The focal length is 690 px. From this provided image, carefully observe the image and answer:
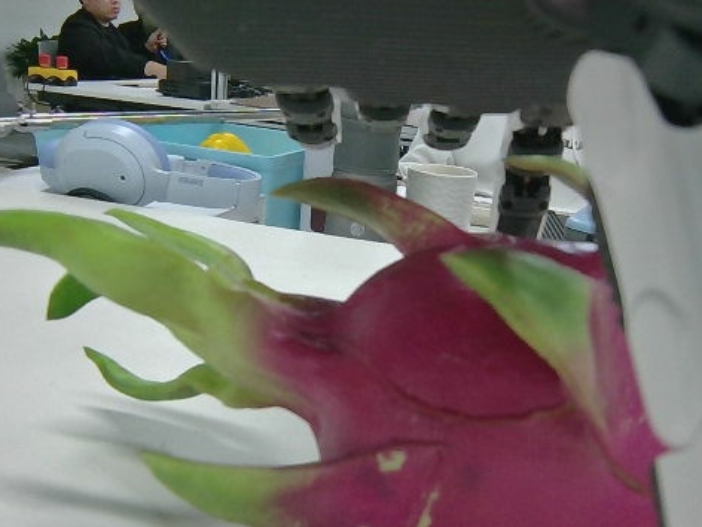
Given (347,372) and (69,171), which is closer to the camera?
(347,372)

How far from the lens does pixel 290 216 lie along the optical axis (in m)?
0.815

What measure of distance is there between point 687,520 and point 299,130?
4.61 inches

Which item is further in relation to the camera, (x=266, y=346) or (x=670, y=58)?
(x=266, y=346)

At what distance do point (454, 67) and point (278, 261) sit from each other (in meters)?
0.378

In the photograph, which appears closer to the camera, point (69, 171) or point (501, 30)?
point (501, 30)

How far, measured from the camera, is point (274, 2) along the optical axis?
0.084 m

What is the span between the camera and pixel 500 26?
8.4cm

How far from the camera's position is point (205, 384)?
0.226 meters

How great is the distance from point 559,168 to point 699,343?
115 millimetres

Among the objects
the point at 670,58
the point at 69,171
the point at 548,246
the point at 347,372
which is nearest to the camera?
the point at 670,58

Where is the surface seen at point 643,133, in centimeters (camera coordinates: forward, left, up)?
(7.1, -3.1, 1.4)

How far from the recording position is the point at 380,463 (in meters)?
0.149

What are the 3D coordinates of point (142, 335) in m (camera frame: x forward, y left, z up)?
(0.338, 0.101, -0.035)

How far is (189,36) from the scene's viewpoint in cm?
9.2

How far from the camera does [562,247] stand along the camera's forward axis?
0.140 meters

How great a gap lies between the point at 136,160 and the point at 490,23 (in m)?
0.539

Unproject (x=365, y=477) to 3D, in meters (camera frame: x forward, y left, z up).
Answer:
(0.150, -0.003, -0.047)

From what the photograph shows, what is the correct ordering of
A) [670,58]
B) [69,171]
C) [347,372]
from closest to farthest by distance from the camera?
[670,58], [347,372], [69,171]

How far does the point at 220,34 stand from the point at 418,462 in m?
0.097

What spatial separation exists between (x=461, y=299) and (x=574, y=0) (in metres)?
0.085

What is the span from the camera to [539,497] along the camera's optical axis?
142 mm

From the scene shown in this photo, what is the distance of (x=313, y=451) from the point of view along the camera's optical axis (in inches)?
9.90
